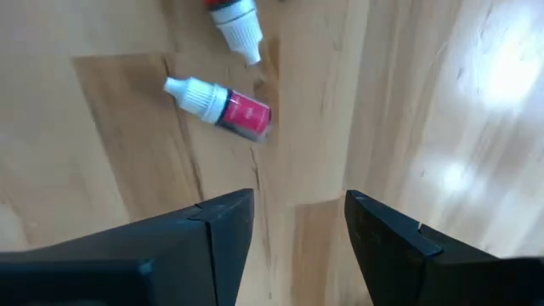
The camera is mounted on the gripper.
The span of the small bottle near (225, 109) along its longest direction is 5.2 cm.
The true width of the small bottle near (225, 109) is 1.7 cm.
